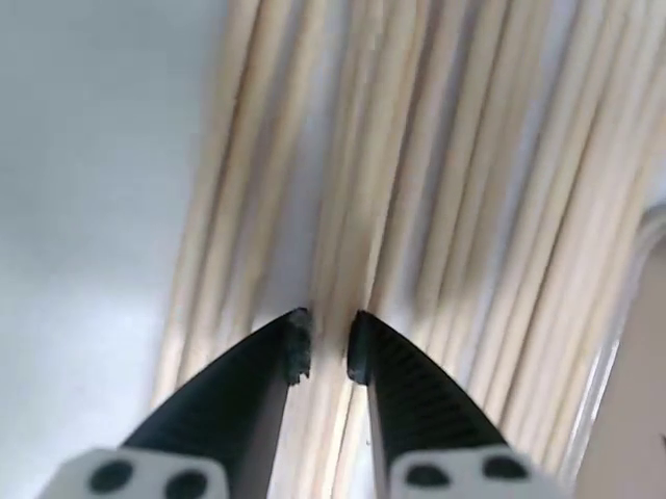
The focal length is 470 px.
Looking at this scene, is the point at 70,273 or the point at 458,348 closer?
the point at 70,273

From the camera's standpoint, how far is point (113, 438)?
0.449ft

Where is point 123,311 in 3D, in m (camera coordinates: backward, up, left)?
(-0.125, -0.018, 0.054)

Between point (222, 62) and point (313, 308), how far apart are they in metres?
0.07

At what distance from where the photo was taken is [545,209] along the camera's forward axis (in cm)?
14.3

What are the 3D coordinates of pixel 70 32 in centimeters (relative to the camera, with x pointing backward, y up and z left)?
(-10.2, 4.5, 5.6)

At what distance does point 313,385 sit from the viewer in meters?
0.14

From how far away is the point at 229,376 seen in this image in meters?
0.10

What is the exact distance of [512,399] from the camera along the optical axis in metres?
0.16

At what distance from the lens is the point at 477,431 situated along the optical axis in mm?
85

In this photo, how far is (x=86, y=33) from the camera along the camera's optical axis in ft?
0.34

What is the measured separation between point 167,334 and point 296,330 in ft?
0.12

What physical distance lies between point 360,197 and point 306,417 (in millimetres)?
69

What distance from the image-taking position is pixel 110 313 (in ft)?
0.41

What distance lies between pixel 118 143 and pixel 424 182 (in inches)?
3.15

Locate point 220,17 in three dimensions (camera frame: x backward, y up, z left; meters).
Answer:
(-0.110, 0.052, 0.025)

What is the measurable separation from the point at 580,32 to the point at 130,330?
0.483 feet

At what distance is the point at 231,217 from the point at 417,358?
0.195 feet

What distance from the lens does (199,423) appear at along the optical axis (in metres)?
0.09

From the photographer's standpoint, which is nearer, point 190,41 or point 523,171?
point 190,41

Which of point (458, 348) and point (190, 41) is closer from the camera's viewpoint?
point (190, 41)
